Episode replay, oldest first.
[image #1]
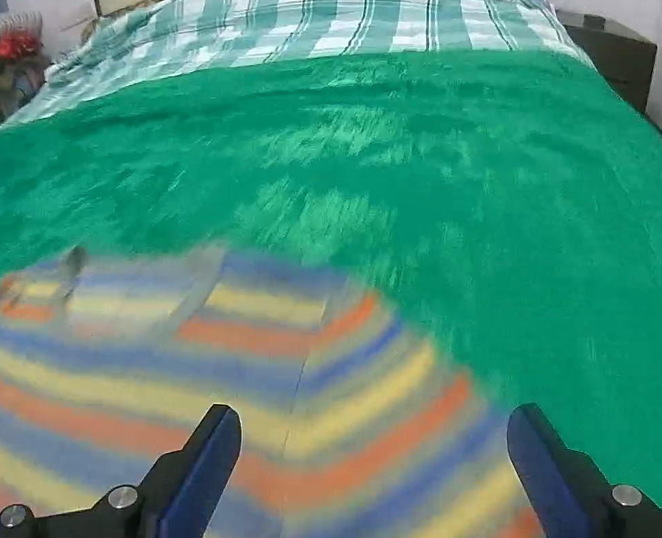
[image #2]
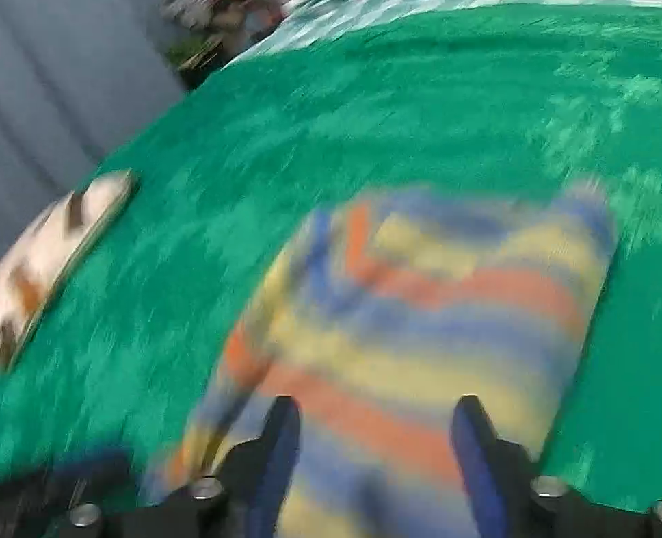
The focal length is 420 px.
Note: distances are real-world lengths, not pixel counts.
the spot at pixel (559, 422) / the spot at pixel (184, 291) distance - 307 mm
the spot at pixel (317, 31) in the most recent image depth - 1112 mm
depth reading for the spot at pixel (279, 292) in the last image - 275 mm
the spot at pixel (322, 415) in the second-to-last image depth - 211 mm
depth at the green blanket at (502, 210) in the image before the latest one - 315 mm
